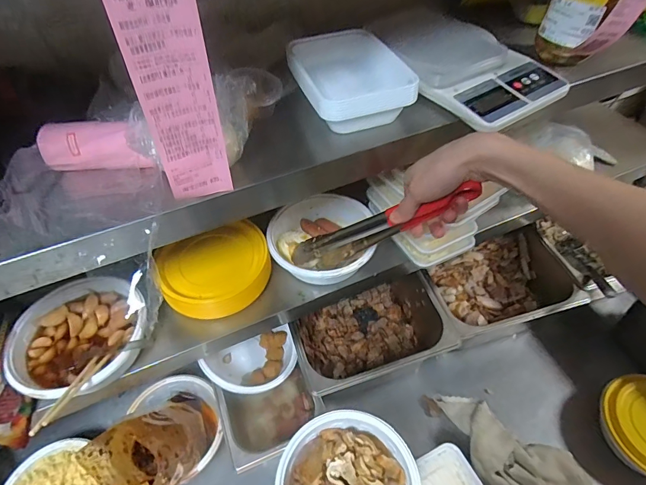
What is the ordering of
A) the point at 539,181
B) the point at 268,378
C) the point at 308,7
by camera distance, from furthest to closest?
the point at 268,378
the point at 308,7
the point at 539,181

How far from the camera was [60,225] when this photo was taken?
0.37 meters

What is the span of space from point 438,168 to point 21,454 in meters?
0.84

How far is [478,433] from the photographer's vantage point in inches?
26.05

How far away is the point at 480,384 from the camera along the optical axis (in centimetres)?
75.3

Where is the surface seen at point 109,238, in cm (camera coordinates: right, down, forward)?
(-19.3, -0.3, 35.7)

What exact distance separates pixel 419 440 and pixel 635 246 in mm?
513

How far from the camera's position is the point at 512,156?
353 millimetres

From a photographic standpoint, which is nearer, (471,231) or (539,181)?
(539,181)

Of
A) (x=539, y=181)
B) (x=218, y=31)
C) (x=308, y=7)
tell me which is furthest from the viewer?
(x=308, y=7)

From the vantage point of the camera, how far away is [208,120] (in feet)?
1.08

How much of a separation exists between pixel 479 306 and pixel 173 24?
0.73 meters

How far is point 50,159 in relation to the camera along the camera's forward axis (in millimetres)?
400

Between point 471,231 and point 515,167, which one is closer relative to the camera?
point 515,167

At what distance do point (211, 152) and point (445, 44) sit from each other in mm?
326

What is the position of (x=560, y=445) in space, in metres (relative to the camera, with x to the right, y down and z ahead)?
(0.404, 0.345, 0.670)

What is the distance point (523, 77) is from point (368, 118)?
199 millimetres

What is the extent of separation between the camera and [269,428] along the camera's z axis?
0.71 m

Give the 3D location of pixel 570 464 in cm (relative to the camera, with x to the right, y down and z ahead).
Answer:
(40.5, 36.3, 64.5)

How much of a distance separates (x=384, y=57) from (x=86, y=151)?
1.117ft

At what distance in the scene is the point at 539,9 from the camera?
0.56 meters

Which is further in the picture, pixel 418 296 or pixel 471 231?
pixel 418 296

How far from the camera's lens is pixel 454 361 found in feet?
2.56
